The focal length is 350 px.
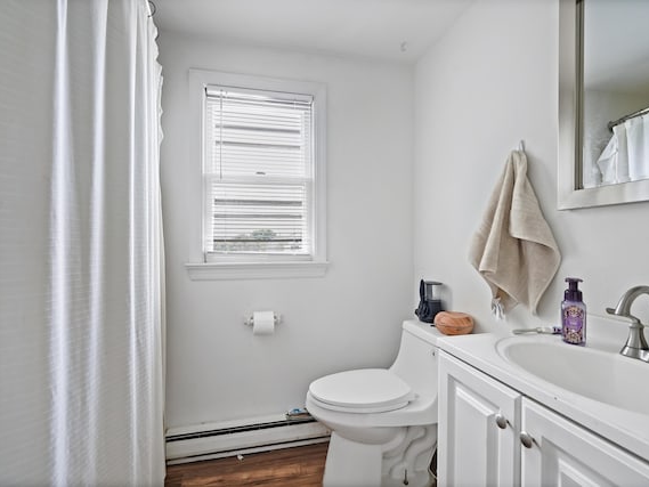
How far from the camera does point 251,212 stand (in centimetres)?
197

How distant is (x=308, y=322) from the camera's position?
2010 mm

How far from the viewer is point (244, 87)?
191 cm

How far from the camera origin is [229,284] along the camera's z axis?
191 centimetres

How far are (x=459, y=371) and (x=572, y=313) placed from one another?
38 cm

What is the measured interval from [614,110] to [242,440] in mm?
2113

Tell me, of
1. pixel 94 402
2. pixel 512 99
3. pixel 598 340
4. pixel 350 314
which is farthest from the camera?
pixel 350 314

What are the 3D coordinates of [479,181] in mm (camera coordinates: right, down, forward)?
(703, -278, 1570)

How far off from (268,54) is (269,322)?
4.86 feet

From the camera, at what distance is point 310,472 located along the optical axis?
1.71 m

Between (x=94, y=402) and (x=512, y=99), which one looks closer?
(x=94, y=402)

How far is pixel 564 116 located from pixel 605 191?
29 cm

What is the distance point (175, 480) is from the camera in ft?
5.45

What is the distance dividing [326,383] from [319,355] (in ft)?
1.26

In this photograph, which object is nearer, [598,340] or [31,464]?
[31,464]

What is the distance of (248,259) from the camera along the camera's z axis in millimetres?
1952

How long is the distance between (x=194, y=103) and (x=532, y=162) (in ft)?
5.35

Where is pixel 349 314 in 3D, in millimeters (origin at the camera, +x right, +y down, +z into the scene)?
(150, 423, 2073)

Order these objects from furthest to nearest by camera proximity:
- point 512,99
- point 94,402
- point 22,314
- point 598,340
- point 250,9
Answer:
point 250,9, point 512,99, point 598,340, point 94,402, point 22,314

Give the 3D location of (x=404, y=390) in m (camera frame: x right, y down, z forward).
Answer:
(0.36, 0.66, 1.56)

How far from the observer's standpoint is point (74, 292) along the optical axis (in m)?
0.71

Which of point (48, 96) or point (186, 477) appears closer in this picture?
point (48, 96)

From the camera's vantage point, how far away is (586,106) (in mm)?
1087
